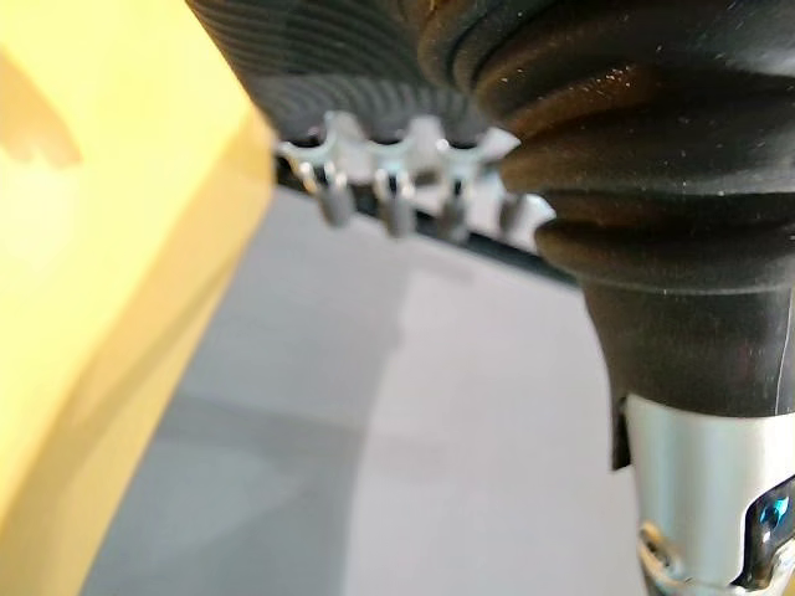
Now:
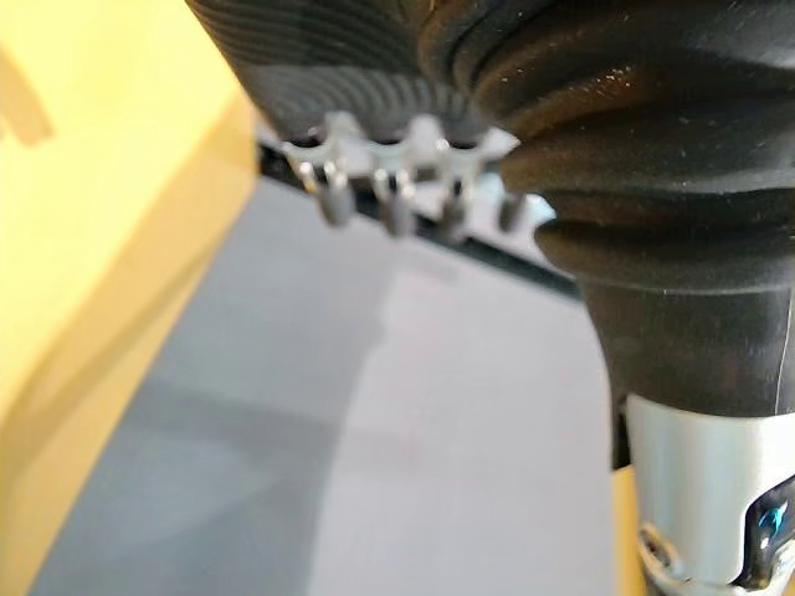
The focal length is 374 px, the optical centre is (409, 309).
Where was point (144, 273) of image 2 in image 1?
[172, 288]
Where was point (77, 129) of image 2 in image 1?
[105, 151]
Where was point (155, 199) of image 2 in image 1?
[179, 215]
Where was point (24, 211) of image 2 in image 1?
[58, 233]
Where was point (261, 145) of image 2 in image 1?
[276, 157]
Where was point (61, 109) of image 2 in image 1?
[89, 132]
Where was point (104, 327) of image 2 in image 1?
[137, 342]
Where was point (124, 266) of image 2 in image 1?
[153, 282]
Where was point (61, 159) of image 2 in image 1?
[91, 180]
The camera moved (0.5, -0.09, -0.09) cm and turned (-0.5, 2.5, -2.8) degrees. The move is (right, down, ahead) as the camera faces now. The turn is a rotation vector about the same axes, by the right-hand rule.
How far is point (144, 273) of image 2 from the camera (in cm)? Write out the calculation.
In image 1: (172, 288)
Lens distortion: small
With the camera's turn undone = (172, 288) rotated by (0.5, -2.5, 2.8) degrees = (150, 272)
Shift in x = 150 − 144 = 6 px, too small to triangulate
Estimated depth ≈ 31.4 cm
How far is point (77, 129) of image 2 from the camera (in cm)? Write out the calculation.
In image 1: (105, 151)
Lens distortion: small
With the camera's turn undone = (105, 151) rotated by (0.5, -2.5, 2.8) degrees = (84, 125)
Shift in x = 84 − 77 = 7 px, too small to triangulate
Estimated depth ≈ 18.7 cm
